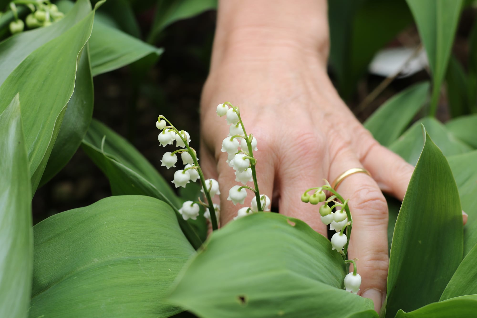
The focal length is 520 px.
What distance separates the white flower cluster seen at <240, 161> from the gold ring seen at <347, 174>? (Unit: m) Just the number.
0.094
What's the z-distance of the gold ring seen at <347, 174> from the camera? (Unit: m) Just the number.
0.286
camera to the white flower cluster seen at <240, 161> distance pls
(Unit: m) Just the number.
0.213
In this photo, does the green leaf seen at <107, 260> lie less than 0.16 metres from the point the shot was taken from? Write 1 for yes and 0 for no.
0
Give me the depth of the green flower stem seen at <200, 176>. (Unit: m) Just the number.
0.236
Which is nearest the camera out of the spot at pixel <138, 212> and the spot at pixel <296, 2>?
spot at pixel <138, 212>
which of the spot at pixel <316, 11> and the spot at pixel <240, 244> does the camera see from farther away
spot at pixel <316, 11>
